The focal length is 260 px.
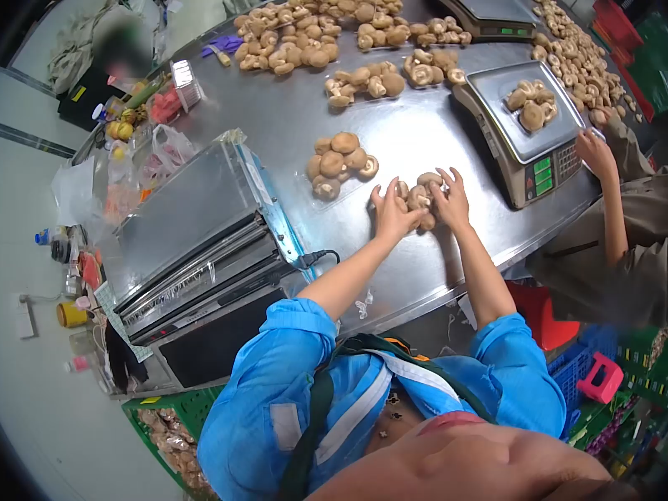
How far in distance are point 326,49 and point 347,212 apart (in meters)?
0.47

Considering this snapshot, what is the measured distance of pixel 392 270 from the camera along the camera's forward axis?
1.816ft

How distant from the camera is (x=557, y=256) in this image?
492 mm

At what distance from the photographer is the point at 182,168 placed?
44.7 cm

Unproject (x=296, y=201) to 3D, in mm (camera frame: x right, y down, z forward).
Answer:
(-87, -114, 587)

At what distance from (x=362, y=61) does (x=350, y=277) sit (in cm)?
60.8

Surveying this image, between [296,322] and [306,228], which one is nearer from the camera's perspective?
[296,322]

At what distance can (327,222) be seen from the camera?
0.58 m

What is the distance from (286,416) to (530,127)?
662 millimetres

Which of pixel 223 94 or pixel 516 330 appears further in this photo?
pixel 223 94

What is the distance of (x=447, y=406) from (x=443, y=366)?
0.426 ft

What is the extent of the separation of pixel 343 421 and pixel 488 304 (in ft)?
1.10

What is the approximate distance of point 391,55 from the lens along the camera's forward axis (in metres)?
0.59

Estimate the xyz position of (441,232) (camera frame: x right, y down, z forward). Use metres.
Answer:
(0.246, -0.041, 0.555)

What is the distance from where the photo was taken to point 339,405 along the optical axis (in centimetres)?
19.7

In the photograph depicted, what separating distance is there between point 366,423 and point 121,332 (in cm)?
86.6

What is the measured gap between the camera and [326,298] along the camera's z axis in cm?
37.7

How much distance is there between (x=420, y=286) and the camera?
54.7 cm

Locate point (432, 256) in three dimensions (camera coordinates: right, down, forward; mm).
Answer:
(221, 14, 548)

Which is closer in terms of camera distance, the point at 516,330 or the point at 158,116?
the point at 516,330

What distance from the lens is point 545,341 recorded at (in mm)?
857
